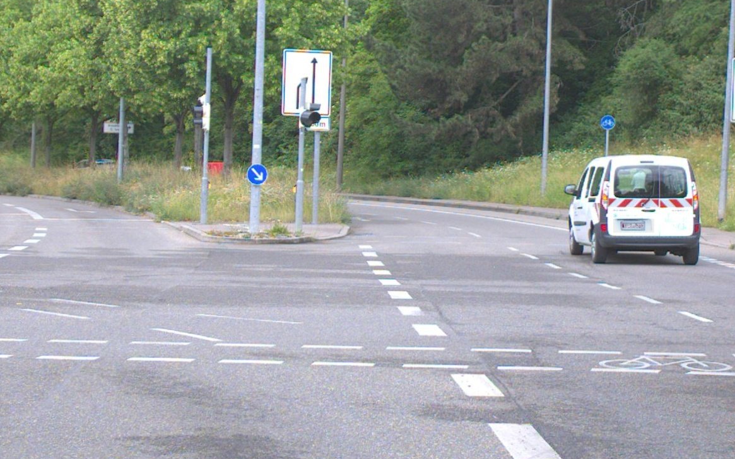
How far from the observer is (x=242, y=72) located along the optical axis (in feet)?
208

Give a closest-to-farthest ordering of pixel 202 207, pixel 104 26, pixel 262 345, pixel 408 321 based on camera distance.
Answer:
1. pixel 262 345
2. pixel 408 321
3. pixel 202 207
4. pixel 104 26

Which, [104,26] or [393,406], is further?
[104,26]

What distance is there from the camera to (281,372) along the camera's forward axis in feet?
51.4

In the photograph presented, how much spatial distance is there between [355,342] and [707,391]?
4.59 metres

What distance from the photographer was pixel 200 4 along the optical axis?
6144cm

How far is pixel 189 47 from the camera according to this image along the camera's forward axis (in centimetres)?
6026

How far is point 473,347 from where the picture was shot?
18187 mm

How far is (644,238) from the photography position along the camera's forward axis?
34976 millimetres

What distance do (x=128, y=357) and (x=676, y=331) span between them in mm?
6257

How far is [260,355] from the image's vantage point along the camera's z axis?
1696 centimetres

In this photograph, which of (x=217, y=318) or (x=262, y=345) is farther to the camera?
(x=217, y=318)

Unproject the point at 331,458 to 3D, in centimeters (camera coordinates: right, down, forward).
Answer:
(-18, 116, 1102)

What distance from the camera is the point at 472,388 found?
14.7m

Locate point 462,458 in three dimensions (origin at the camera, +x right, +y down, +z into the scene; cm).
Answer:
(48, 116, 1108)

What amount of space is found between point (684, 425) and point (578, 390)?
6.49ft

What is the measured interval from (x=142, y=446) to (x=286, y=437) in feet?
2.68

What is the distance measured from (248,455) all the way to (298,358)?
18.6 ft

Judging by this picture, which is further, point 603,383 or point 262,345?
point 262,345

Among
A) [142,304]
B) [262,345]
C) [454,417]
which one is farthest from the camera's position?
[142,304]

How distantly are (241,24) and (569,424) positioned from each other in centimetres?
4952

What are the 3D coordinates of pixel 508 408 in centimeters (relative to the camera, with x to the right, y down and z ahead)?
(87, 110, 1339)

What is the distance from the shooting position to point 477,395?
14176 mm
